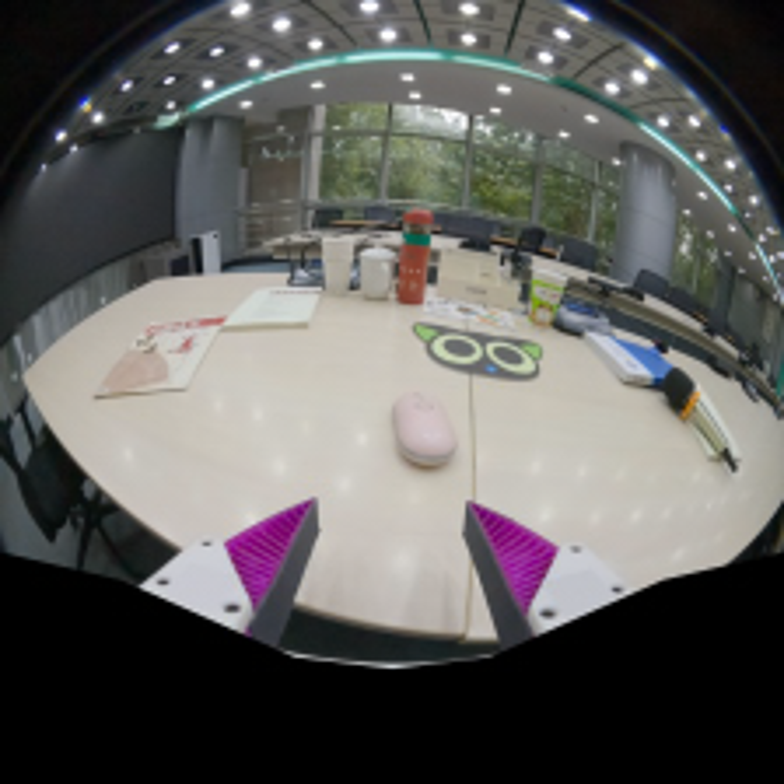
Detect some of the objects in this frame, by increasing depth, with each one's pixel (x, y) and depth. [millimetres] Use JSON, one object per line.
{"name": "pink computer mouse", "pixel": [425, 435], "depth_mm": 284}
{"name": "red and white booklet", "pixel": [162, 358], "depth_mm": 413}
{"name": "cartoon cat mouse pad", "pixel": [509, 358], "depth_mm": 496}
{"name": "blue book", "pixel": [631, 362], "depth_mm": 499}
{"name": "red bottle", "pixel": [418, 225], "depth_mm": 587}
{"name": "white notebook", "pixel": [271, 306], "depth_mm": 600}
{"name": "white mug", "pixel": [376, 264], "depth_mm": 637}
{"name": "white cup", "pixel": [337, 253], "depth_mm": 644}
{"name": "beige box", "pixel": [474, 278], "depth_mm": 747}
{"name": "black office chair", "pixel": [530, 239], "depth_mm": 2751}

